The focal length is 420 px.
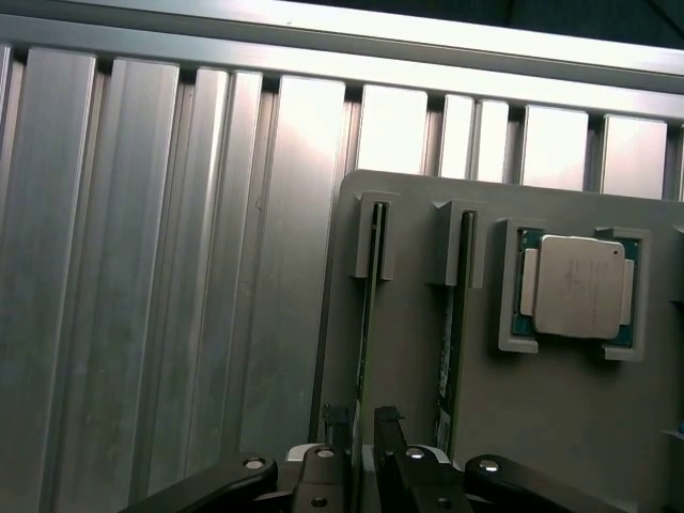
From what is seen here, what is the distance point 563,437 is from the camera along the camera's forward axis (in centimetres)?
18.9

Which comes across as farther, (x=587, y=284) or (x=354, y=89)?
(x=354, y=89)

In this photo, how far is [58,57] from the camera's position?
0.644 feet

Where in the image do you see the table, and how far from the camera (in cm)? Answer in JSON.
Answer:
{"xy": [160, 267], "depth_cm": 19.5}

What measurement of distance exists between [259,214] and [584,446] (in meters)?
0.183

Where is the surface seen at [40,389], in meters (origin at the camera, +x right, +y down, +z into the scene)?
(-0.138, 0.059, 0.191)

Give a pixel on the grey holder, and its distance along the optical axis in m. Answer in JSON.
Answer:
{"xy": [412, 363], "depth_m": 0.189}

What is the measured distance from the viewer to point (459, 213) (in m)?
0.170

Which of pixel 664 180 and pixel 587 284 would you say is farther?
pixel 664 180

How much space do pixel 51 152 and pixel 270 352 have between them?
0.456 ft

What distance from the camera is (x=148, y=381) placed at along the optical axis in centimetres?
19.3

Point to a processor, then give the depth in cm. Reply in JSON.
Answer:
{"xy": [578, 286], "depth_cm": 17.8}

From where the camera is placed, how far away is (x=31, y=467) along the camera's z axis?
0.622 feet

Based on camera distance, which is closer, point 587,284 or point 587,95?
point 587,284

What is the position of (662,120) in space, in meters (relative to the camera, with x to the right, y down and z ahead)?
(0.159, -0.070, 0.206)

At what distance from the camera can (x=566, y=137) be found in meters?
0.203

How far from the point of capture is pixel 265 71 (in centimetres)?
20.0

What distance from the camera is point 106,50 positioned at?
0.197 meters

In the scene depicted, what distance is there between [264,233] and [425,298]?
0.080 metres

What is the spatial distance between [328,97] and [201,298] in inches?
4.41
